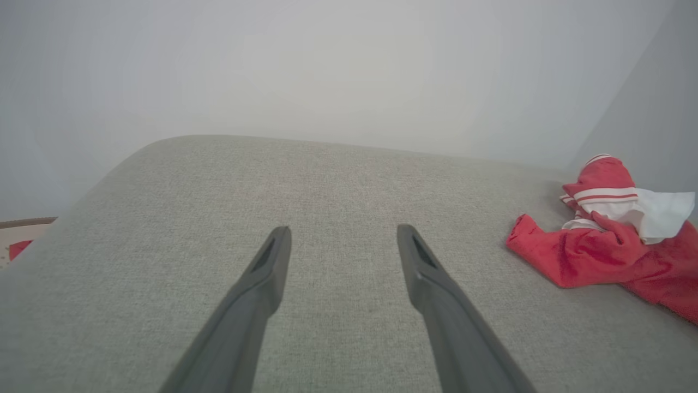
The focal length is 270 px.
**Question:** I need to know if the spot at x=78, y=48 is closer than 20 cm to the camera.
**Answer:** No

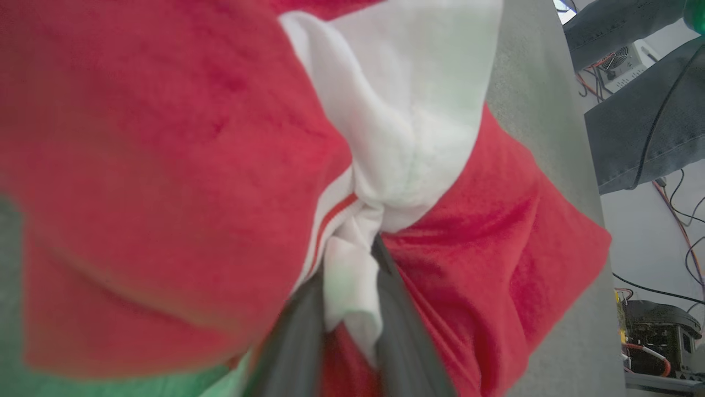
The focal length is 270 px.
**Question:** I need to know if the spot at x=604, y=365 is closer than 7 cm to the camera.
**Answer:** No

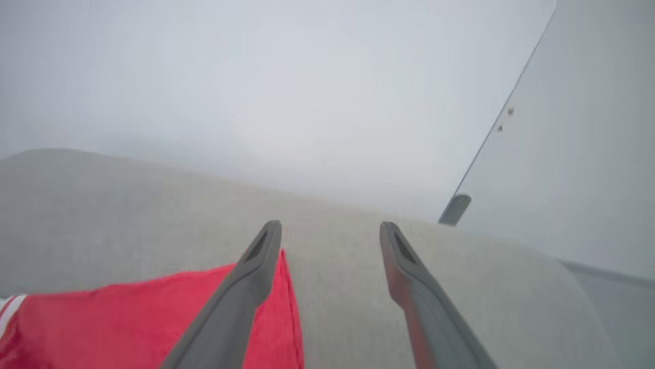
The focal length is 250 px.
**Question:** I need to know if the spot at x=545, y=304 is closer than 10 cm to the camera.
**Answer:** No

